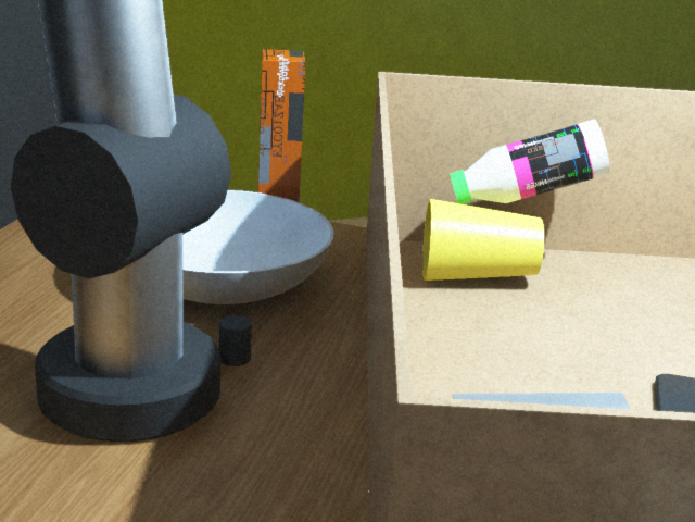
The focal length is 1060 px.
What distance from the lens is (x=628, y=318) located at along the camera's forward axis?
0.921 m

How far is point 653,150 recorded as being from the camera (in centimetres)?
101.4

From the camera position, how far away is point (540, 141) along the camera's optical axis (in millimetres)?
940

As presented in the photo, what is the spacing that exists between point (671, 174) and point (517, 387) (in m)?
0.344

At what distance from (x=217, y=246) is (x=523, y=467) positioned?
0.586 m

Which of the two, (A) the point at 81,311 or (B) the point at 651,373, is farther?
(B) the point at 651,373

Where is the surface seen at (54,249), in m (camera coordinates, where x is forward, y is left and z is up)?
(0.671, 0.186, 0.007)

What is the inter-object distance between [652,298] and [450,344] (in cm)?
22.4

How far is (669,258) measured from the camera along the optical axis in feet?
3.459

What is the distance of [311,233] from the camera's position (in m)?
0.973

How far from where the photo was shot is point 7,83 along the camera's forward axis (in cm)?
99.7

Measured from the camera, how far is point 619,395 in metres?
0.616

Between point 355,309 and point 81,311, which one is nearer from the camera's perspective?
point 81,311

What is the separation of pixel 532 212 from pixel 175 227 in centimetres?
46.5

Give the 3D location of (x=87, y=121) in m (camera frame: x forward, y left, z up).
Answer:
(0.645, 0.159, 0.085)

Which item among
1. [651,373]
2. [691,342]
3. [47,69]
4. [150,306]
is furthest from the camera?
[47,69]

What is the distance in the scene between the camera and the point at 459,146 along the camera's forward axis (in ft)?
3.331

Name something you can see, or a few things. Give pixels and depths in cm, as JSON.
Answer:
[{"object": "cup", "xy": [479, 243], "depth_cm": 92.8}, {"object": "box", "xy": [281, 123], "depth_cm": 99.2}, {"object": "cap", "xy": [235, 340], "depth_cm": 79.9}, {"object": "bowl", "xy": [251, 246], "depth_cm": 99.7}]
